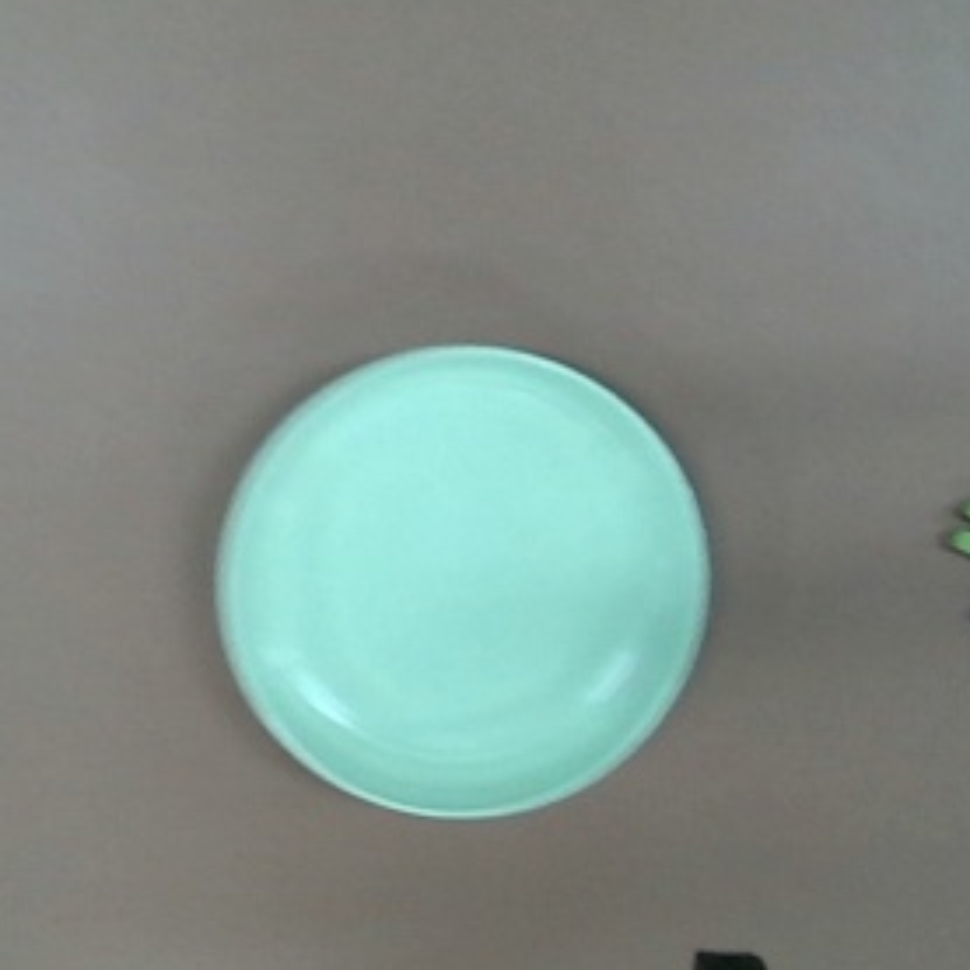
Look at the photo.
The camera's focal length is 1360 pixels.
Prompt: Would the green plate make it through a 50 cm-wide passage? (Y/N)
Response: Y.

